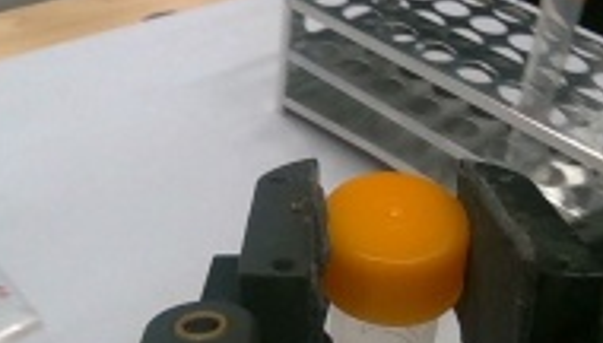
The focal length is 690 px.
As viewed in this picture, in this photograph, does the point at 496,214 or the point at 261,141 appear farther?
the point at 261,141

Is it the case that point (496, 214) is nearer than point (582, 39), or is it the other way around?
point (496, 214)

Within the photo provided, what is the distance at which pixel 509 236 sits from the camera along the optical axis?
8.2 centimetres

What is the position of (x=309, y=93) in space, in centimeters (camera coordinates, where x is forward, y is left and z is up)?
(39.1, -0.5, 4.3)

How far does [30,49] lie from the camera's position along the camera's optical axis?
0.476 m

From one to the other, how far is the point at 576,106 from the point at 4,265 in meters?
0.255

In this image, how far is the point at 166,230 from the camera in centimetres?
31.9

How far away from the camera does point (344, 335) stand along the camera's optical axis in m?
0.101

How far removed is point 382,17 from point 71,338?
21.1cm

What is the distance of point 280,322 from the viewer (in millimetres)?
76

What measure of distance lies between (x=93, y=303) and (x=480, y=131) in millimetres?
192

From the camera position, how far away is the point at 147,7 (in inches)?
21.37

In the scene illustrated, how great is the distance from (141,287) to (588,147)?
193 mm

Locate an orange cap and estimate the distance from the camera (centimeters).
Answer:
(398, 246), 9.5 centimeters

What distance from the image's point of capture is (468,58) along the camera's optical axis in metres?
0.326

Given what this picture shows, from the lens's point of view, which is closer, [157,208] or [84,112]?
[157,208]

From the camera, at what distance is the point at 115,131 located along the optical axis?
1.235 ft

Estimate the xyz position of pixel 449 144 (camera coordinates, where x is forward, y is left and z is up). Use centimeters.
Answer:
(32.4, -7.0, 1.2)
